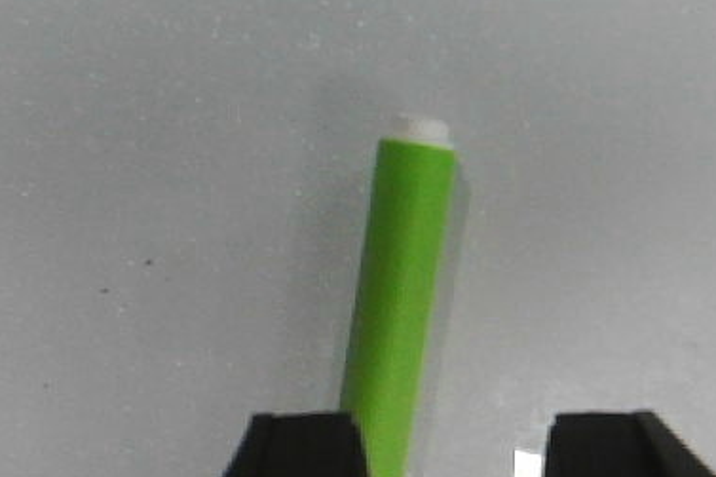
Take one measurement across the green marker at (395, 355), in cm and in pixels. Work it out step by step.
Physical span: about 1.6 cm
Opposite edges: (349, 348), (422, 359)
Apparent span = sqrt((422 - 349)^2 + (359 - 348)^2) = 74 px
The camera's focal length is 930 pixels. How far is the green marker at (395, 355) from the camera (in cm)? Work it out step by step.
Distance from the camera = focal length * physical span / apparent span = 930 * 1.6 / 74 = 20.1 cm
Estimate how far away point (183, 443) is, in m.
0.203
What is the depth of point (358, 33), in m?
0.200
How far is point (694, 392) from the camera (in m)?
0.201
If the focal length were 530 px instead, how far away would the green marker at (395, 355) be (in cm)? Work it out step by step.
Distance from the camera = focal length * physical span / apparent span = 530 * 1.6 / 74 = 11.5 cm
